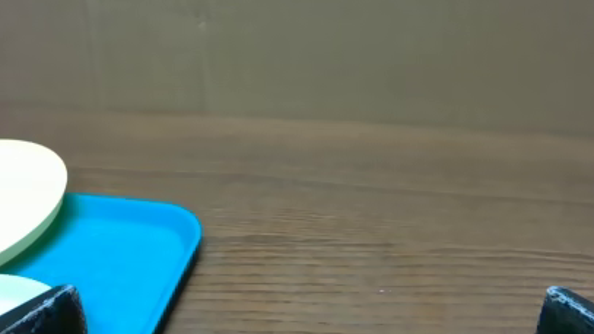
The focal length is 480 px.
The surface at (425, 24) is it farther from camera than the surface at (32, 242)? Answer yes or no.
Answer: yes
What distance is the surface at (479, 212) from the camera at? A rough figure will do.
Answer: 44 cm
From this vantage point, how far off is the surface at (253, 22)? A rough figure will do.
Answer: 58 cm
